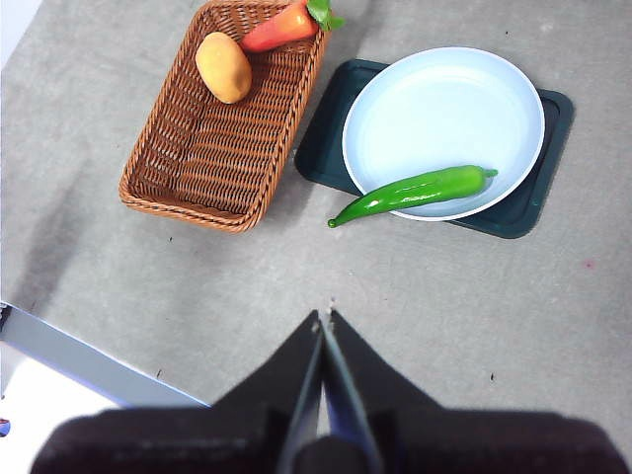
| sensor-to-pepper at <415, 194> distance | 424mm. |
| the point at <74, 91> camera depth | 683mm. |
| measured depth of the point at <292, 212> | 508mm. |
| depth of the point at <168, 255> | 542mm. |
